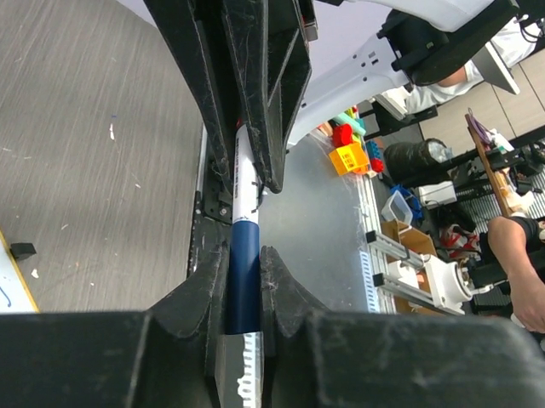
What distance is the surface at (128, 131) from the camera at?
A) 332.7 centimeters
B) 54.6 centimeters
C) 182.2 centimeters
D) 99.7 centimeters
B
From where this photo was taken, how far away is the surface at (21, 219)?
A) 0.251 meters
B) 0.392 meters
B
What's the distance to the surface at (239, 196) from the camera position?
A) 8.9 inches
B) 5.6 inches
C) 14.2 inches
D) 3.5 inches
B
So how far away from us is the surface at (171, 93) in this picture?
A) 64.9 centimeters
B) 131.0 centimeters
A
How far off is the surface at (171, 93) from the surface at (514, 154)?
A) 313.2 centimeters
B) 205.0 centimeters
A
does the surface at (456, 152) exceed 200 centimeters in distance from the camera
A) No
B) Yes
B
